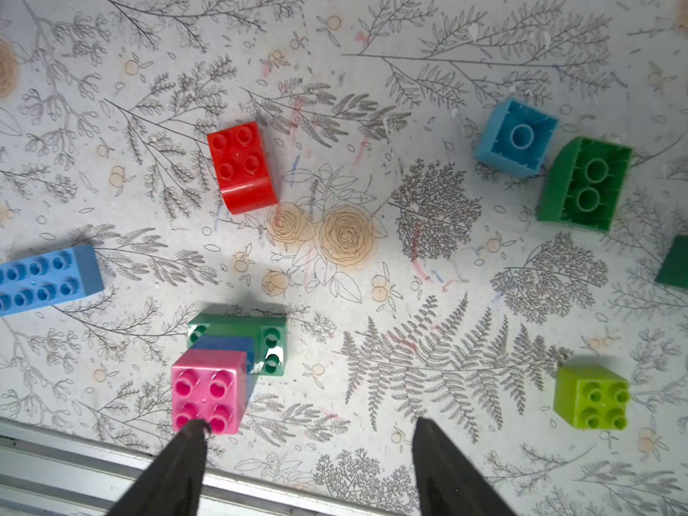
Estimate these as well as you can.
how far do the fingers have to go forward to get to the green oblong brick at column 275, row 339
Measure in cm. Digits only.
10.0
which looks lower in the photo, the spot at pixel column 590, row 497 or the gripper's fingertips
The spot at pixel column 590, row 497
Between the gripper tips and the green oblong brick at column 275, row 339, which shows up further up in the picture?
The green oblong brick at column 275, row 339
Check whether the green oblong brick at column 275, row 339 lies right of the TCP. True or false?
False
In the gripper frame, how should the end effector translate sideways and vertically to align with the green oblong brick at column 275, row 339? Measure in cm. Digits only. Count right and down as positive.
(-2.3, 5.2)
